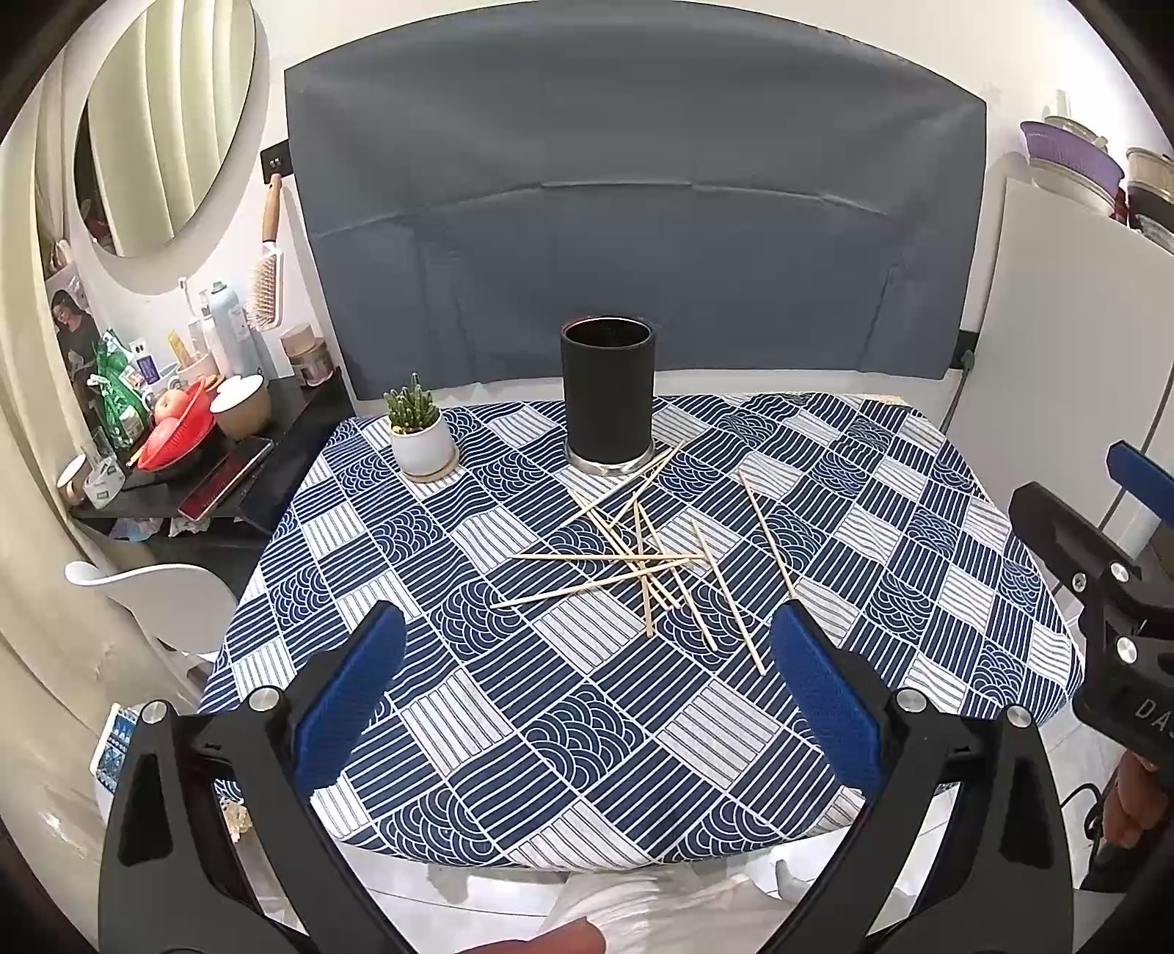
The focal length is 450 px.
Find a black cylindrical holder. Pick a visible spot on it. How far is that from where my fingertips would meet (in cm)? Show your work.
Where the fingertips would meet: pixel (584, 596), depth ≈ 13.1 cm
Black cylindrical holder: pixel (609, 356), depth ≈ 45.3 cm
Ahead = object depth − fingertip depth = 45.3 − 13.1 = 32.2 cm
Right of the fingertips ≈ 2.5 cm
Down from the fingertips ≈ -16.0 cm
Distance = √(ahead² + right² + down²) = √(32.2² + 2.5² + (-16.0)²) = 36.0 cm
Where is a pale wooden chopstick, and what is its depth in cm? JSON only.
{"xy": [723, 584], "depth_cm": 40.9}
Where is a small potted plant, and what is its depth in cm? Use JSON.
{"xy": [422, 442], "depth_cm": 51.3}
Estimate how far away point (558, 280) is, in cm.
62.0
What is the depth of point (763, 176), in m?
0.51
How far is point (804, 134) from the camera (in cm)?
45.7
